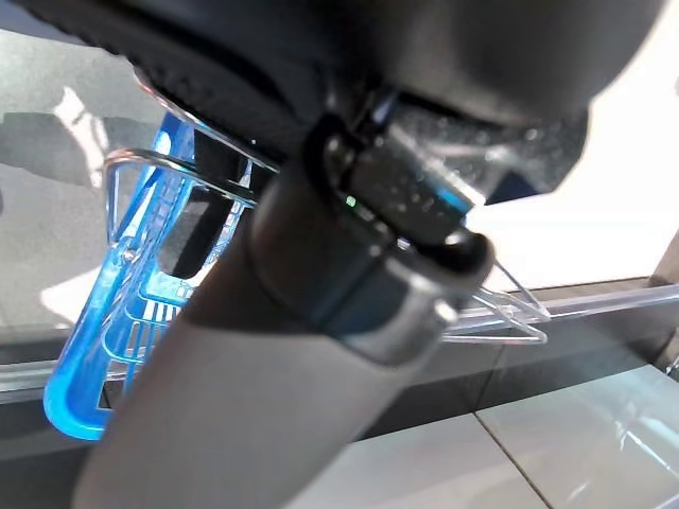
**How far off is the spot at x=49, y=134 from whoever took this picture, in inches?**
16.7 in from the camera.

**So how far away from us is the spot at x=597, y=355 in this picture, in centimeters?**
I'd say 92.1 cm.

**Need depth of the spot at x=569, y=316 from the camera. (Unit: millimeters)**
779 mm from the camera.

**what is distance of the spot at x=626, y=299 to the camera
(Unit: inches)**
Somewhere near 34.3 in.

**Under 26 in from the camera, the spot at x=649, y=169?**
no

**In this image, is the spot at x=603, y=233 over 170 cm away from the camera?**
no

